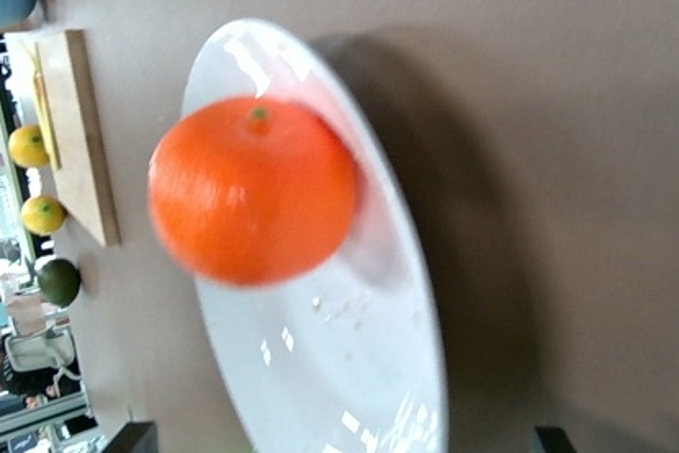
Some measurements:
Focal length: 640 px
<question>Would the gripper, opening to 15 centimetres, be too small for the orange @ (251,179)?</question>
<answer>Nope</answer>
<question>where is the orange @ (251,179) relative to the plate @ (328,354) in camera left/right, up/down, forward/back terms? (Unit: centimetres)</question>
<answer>1.7 centimetres to the left, 7.4 centimetres up, 7.9 centimetres back</answer>
